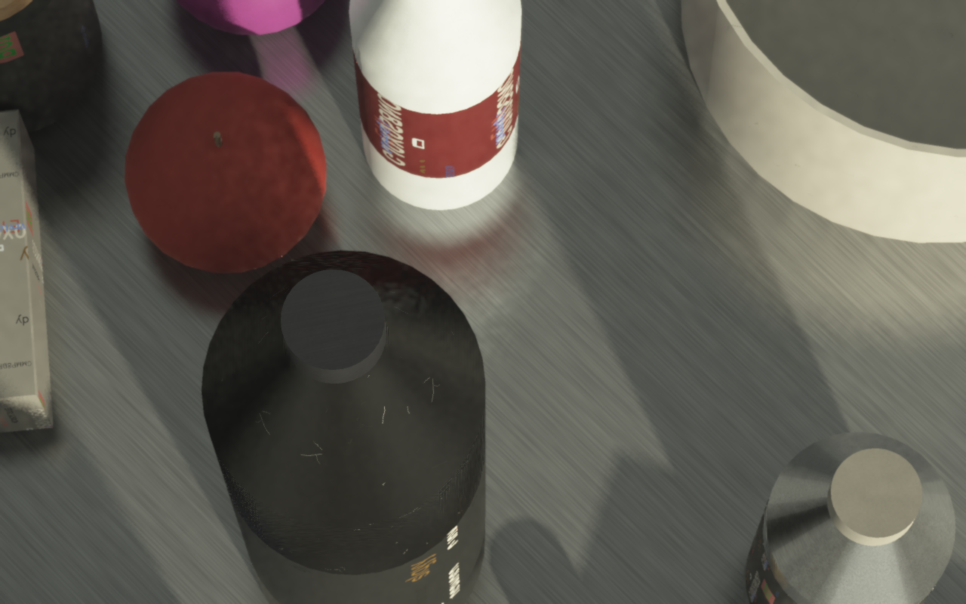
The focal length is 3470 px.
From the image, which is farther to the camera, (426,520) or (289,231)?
(289,231)

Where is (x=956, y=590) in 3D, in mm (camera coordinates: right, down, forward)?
(176, 107, 1292)

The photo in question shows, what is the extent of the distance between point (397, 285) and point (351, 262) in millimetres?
20

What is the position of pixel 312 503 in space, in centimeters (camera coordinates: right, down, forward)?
(-5.2, 6.1, 105.6)

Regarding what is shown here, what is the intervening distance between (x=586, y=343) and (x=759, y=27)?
14.3 centimetres

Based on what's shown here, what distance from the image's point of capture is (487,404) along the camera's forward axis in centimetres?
131.1

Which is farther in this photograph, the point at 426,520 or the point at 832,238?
the point at 832,238

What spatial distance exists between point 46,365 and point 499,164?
18.7 cm

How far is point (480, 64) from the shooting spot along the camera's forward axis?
3.917ft

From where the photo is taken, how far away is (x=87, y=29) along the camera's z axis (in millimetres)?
1302

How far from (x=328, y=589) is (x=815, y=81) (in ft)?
1.020

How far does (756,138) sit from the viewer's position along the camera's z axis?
1302 mm

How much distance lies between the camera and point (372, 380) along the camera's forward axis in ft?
3.343

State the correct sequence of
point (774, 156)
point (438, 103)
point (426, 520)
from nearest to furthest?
point (426, 520) → point (438, 103) → point (774, 156)

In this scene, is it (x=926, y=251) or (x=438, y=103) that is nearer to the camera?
(x=438, y=103)

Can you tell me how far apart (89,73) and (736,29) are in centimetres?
26.1

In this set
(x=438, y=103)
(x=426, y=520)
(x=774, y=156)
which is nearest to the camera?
(x=426, y=520)

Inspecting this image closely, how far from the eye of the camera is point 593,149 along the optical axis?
4.391 ft

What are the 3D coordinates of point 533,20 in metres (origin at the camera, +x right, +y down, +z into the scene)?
(0.020, -0.110, 1.353)

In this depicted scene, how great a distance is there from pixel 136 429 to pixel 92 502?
0.032 m

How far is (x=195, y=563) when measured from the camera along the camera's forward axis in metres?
1.295

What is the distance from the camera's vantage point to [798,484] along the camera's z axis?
117.5 centimetres

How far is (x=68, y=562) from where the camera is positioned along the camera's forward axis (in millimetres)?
1295
